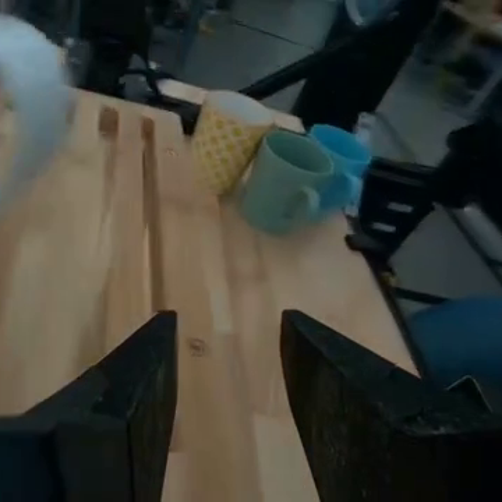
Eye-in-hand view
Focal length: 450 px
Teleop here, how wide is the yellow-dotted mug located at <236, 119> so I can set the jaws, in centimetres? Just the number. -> 7.5
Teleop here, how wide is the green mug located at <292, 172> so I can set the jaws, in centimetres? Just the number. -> 8.1
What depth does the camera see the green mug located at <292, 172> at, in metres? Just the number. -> 0.481
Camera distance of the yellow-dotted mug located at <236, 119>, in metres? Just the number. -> 0.498
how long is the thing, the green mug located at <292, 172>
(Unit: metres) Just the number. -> 0.122
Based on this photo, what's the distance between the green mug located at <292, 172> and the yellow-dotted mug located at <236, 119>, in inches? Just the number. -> 3.4
